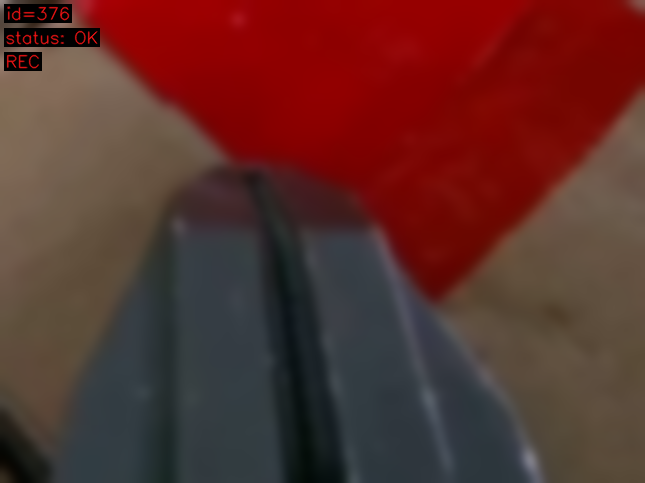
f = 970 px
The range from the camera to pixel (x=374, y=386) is 0.066 m.
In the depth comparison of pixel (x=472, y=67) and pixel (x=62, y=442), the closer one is pixel (x=62, y=442).
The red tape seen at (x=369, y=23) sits 0.115 m from the camera.
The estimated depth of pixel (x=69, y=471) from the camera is 0.061 m.
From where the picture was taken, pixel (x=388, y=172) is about 0.109 m away.
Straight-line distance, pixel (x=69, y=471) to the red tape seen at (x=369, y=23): 0.071 m.
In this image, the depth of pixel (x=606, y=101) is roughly 0.114 m.
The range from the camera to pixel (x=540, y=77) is 0.115 m.
